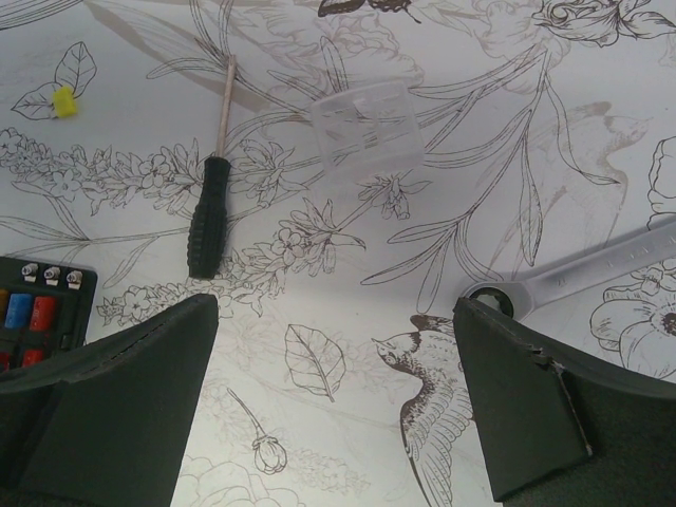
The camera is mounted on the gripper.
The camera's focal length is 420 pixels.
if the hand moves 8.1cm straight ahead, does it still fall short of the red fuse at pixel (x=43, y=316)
no
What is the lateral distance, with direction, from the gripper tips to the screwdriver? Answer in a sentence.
That's 7.2cm left.
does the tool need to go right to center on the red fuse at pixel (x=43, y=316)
no
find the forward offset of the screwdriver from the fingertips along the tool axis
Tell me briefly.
About 9.1cm along the axis.
